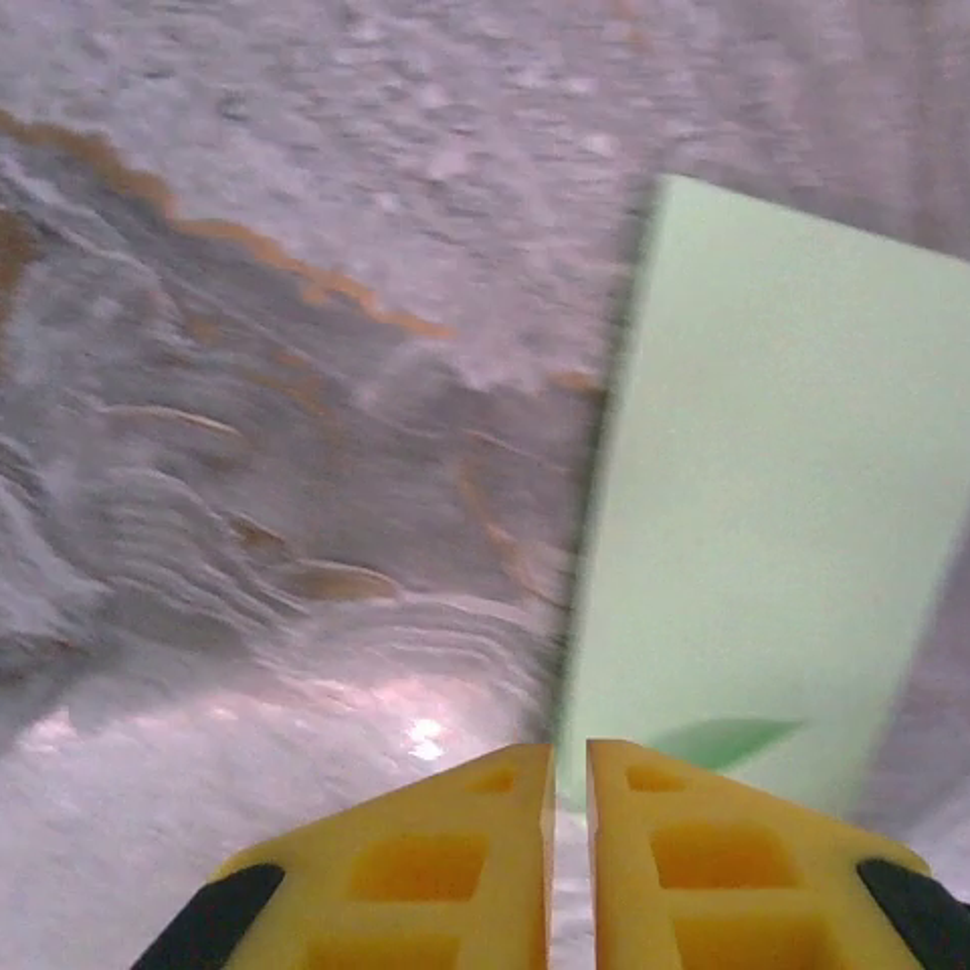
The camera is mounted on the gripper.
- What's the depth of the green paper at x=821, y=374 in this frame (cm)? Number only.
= 14.5
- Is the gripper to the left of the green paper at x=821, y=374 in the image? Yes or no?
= yes
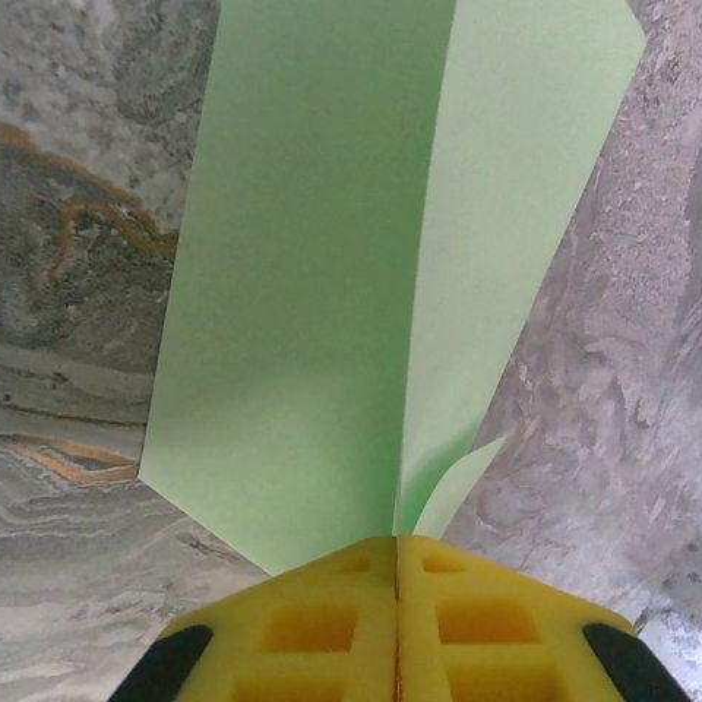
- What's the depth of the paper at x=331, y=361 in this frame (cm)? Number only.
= 11.1
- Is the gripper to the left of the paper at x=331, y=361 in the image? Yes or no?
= no
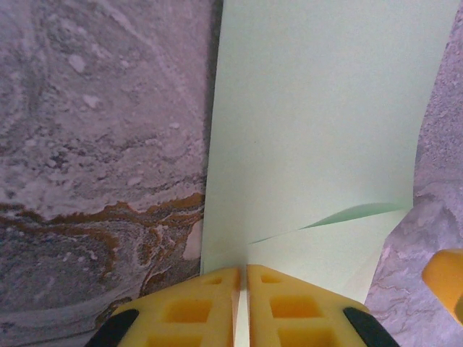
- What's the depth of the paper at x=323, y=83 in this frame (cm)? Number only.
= 8.3
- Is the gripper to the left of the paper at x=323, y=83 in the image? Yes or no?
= yes
